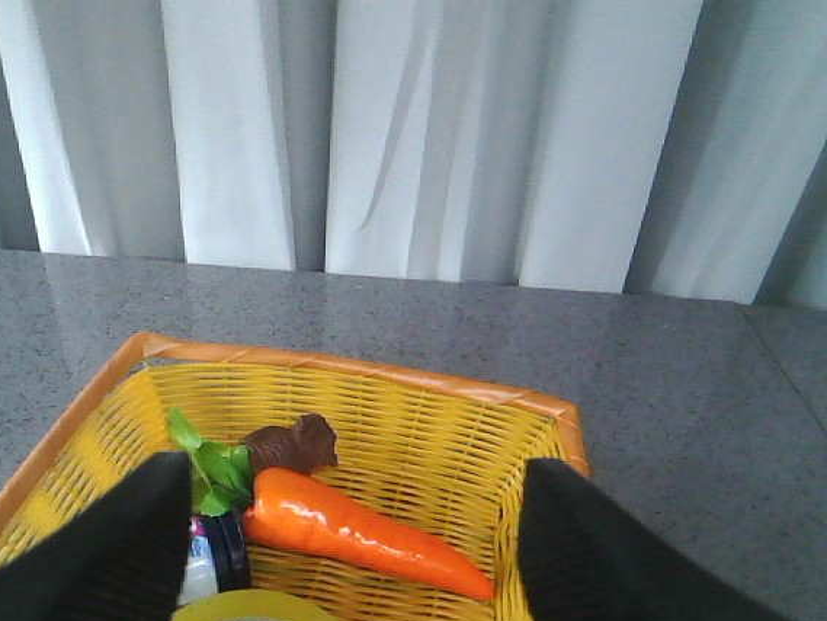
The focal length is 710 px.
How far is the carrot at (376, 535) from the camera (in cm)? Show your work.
Physical size ≈ 12.1 cm
Opposite edges: (253, 500), (471, 563)
Size in pixels = √((471 - 253)² + (563 - 500)²) = 227 px
Depth = focal length · physical size / size in pixels = 710 · 12.1 / 227 = 37.8 cm
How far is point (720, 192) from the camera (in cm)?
61.5
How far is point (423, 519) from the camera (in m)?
0.431
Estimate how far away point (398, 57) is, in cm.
54.8
